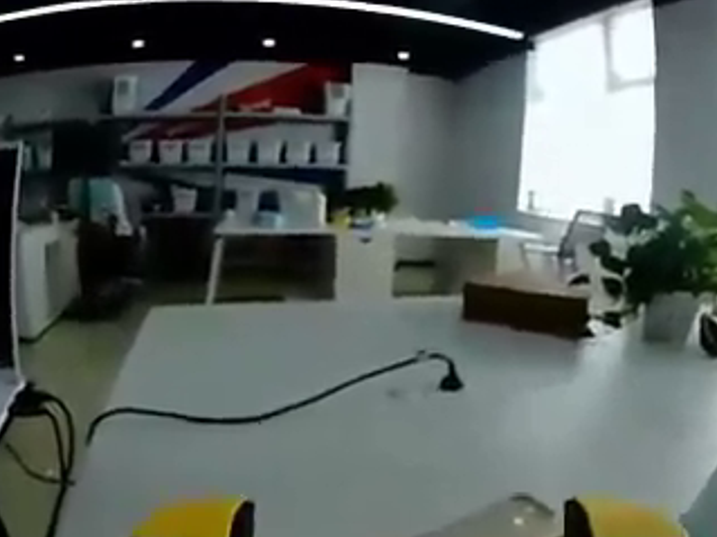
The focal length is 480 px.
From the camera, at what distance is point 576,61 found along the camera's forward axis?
3.73 m

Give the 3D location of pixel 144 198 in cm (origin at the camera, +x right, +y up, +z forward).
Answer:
(-259.0, 84.0, 529.3)

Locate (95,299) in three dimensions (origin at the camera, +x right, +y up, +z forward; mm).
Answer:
(-2517, -271, 4028)

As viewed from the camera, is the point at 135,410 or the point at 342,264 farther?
the point at 342,264

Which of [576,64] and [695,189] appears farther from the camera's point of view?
[576,64]

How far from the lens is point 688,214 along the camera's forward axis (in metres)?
0.94

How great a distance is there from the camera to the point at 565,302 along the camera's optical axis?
100.7 cm

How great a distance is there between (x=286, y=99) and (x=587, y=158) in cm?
379.2

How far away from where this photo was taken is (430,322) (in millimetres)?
1104

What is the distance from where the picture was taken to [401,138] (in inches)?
237.36

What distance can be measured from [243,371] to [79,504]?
40.7 cm

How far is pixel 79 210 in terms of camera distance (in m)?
3.63

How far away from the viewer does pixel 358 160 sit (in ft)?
19.48

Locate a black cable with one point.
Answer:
(259,414)

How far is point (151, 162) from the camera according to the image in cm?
528.4

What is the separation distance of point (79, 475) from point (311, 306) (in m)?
0.81

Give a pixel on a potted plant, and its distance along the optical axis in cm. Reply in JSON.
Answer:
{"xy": [682, 252], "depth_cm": 89.8}

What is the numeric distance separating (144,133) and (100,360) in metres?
3.53

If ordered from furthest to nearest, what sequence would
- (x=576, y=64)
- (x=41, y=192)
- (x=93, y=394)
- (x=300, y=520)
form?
(x=41, y=192), (x=576, y=64), (x=93, y=394), (x=300, y=520)
